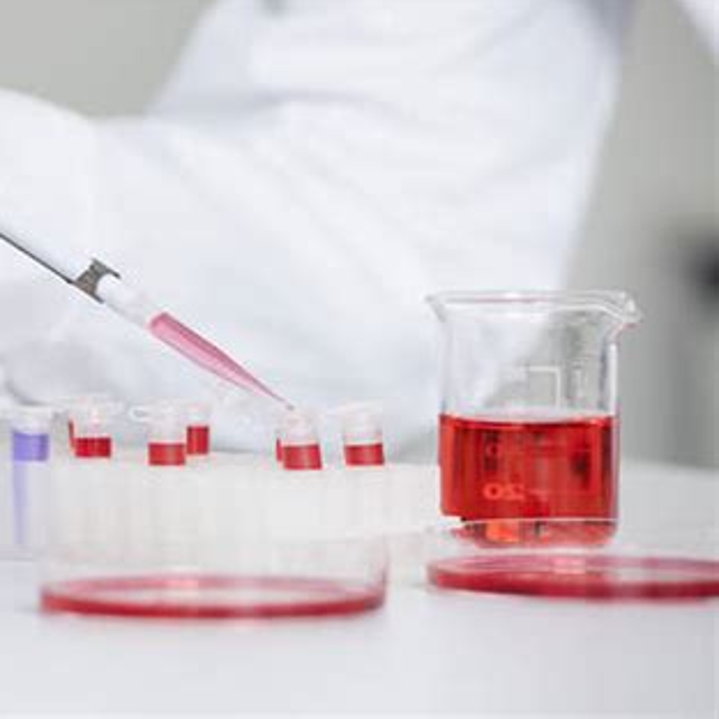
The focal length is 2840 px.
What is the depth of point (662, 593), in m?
0.714
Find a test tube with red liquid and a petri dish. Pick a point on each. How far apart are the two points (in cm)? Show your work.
Test tube with red liquid: at (360, 434), depth ≈ 78.2 cm
Petri dish: at (210, 595), depth ≈ 68.9 cm
Offset across the image ≈ 5.6 cm
Depth offset = 78.2 - 68.9 = 9.3 cm
Distance = √(offset across the image² + depth offset²) = √(5.6² + 9.3²) = 10.9 cm
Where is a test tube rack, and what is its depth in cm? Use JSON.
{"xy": [58, 498], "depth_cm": 77.6}
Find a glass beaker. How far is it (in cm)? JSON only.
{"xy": [531, 404], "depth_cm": 80.7}
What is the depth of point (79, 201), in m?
1.077
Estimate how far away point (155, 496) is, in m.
0.762
